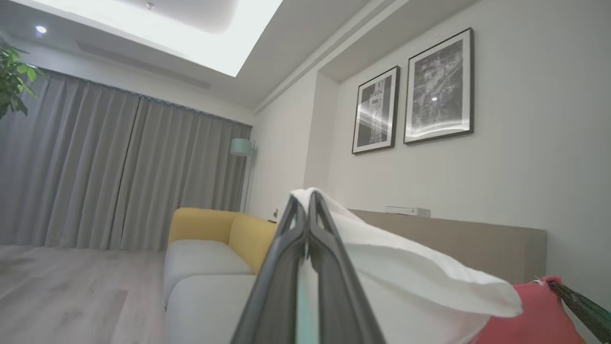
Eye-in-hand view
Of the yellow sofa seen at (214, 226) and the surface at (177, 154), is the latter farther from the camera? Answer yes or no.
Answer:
Yes
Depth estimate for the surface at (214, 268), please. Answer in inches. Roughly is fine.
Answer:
About 63 inches
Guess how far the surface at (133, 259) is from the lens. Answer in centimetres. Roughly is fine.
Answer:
About 266 centimetres
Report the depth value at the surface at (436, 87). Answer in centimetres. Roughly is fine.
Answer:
About 142 centimetres
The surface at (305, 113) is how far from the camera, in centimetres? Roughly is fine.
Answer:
About 232 centimetres
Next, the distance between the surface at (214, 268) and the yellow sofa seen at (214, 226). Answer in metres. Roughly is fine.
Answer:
About 1.21 metres
